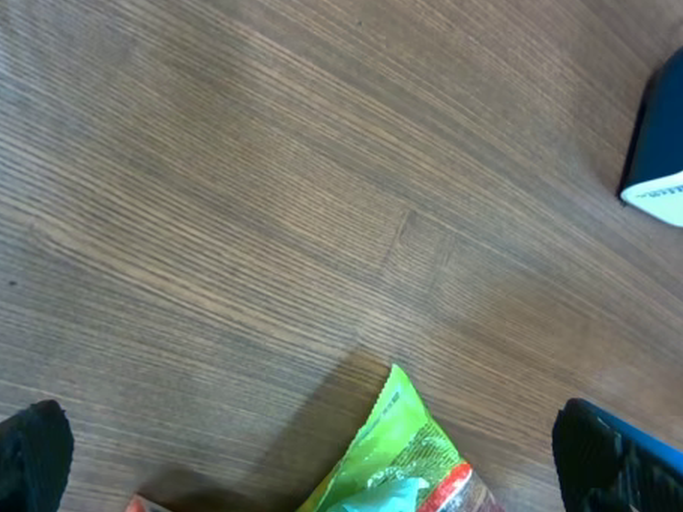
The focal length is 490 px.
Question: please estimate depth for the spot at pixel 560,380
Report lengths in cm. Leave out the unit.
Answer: 34.1

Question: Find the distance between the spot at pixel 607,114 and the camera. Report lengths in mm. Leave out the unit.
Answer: 350

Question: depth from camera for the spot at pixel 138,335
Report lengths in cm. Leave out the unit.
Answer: 21.8

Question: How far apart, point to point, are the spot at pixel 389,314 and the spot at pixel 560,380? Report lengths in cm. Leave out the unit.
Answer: 14.8

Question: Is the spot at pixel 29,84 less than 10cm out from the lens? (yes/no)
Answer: No.

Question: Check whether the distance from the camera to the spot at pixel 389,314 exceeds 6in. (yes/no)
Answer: Yes.

